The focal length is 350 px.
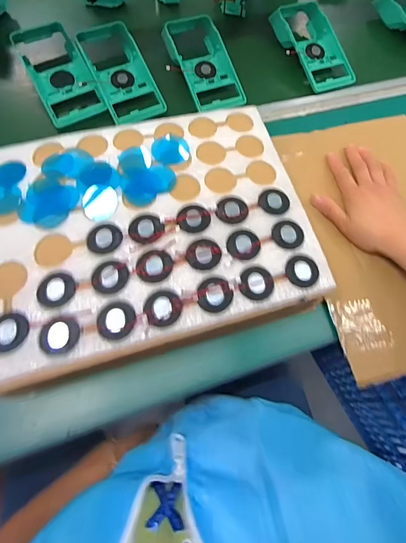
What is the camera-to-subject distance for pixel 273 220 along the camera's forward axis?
0.364 meters

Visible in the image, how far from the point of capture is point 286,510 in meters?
0.246

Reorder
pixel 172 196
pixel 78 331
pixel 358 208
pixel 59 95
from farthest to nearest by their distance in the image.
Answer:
pixel 59 95 → pixel 358 208 → pixel 172 196 → pixel 78 331

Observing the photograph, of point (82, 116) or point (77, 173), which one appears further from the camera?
point (82, 116)

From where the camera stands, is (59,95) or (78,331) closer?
(78,331)

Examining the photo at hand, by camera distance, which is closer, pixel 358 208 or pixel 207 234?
pixel 207 234

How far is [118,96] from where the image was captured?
0.485 m

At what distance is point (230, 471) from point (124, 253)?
7.47 inches

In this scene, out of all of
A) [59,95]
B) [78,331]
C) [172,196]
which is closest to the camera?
[78,331]

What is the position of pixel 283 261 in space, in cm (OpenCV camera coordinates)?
(8.1, -1.6, 35.2)

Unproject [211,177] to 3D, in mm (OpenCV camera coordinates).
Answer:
(10, -108, 375)

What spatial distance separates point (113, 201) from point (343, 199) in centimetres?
28.2

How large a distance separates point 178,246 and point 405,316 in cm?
26.7

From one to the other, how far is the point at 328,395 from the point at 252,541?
0.942 meters

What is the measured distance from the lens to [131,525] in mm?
214

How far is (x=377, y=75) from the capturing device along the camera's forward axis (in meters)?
0.648

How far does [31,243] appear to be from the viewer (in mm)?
355

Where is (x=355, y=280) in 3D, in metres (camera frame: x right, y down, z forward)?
(0.180, 0.005, 0.417)

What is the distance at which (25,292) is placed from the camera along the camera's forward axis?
0.342 meters

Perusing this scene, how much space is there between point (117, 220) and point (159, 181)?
0.202 feet

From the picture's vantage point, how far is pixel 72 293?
340 millimetres

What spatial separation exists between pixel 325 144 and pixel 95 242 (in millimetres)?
348

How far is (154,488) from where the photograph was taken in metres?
0.282
